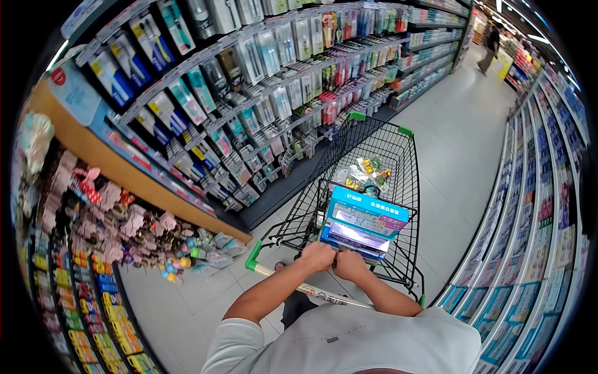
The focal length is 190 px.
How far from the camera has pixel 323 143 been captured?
60.59 inches

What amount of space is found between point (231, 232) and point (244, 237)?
0.148 meters

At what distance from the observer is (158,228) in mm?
589

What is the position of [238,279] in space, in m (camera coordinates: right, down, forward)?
(-0.502, 0.689, 1.318)

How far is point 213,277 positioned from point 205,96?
132.1cm

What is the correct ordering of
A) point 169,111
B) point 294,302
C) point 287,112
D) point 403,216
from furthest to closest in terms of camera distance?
point 287,112, point 294,302, point 169,111, point 403,216

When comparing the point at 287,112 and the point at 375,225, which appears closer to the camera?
the point at 375,225

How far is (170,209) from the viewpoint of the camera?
2.014ft

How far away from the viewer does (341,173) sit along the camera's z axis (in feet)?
3.485

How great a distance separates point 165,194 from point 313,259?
21.84 inches

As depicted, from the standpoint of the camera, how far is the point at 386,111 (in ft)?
5.698

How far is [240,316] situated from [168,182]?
1.661ft

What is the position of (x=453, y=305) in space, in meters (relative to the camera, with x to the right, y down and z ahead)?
(1.031, 0.789, 0.826)

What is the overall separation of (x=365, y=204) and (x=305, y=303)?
498 millimetres

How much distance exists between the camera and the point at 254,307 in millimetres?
320

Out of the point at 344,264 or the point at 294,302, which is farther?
the point at 294,302

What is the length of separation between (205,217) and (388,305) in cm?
82.3

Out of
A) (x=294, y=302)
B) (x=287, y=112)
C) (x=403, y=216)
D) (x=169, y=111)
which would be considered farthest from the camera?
(x=287, y=112)

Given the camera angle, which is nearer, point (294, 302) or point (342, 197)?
point (342, 197)

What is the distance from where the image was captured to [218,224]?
922 millimetres

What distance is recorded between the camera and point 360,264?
464mm

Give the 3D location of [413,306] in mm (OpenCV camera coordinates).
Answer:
(259, 273, 336)

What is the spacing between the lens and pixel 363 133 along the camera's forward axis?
1.615 metres
